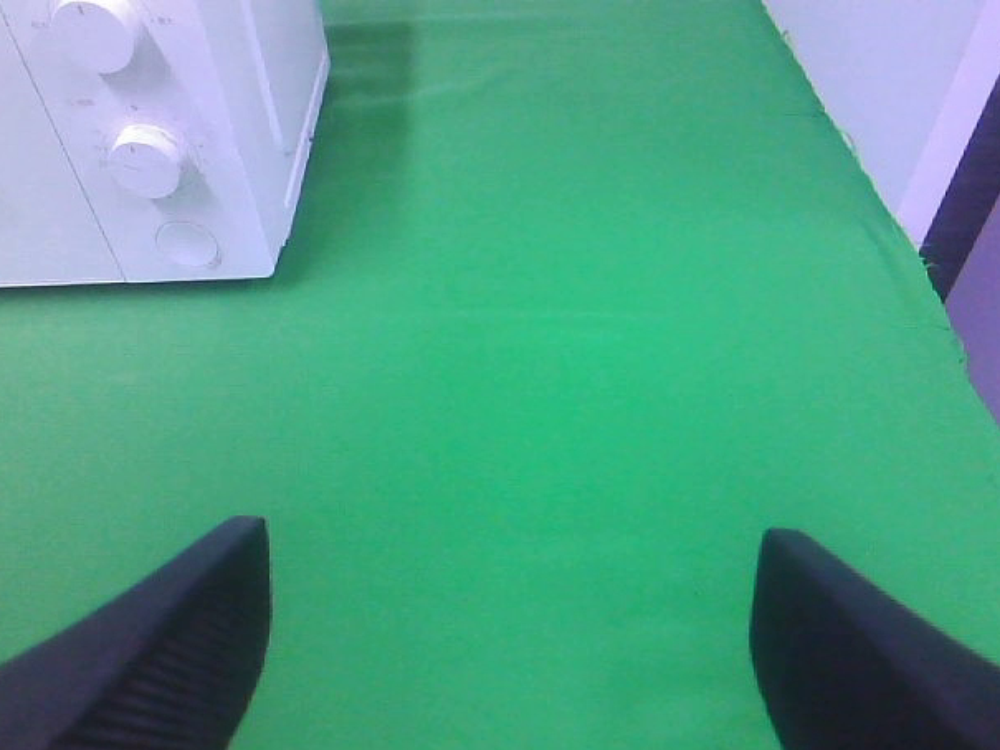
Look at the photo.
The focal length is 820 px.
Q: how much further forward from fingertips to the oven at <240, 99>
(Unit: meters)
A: 0.391
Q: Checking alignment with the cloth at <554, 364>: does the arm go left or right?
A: right
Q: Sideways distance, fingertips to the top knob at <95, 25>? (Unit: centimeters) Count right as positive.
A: -19.3
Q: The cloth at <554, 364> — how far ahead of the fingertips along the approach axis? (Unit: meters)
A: 0.349
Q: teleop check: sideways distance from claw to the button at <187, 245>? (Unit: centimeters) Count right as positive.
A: -19.3
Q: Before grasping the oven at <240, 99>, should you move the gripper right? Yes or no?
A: No.
